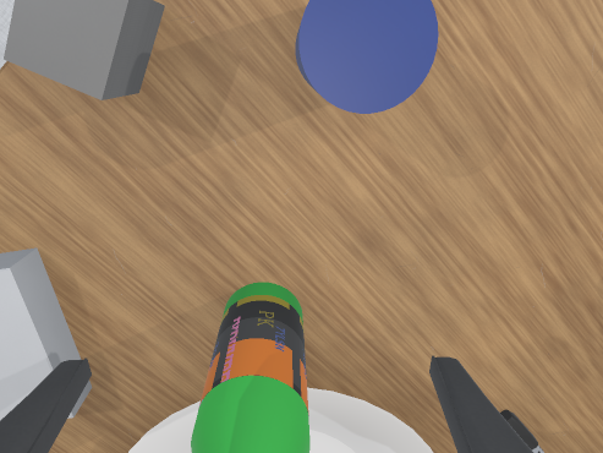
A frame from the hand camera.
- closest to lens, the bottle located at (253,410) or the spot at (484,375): bottle located at (253,410)
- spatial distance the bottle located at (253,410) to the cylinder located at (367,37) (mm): 135
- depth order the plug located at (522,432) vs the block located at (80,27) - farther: plug
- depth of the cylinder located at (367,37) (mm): 140
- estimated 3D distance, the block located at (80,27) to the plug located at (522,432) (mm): 330
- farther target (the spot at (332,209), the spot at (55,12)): spot at (332,209)
